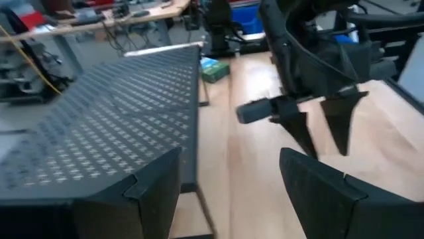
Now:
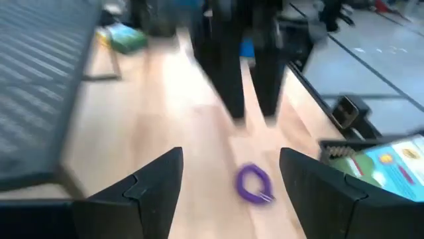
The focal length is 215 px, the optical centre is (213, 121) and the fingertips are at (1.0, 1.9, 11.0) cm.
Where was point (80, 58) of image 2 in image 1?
[195, 89]
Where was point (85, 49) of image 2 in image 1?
[196, 82]
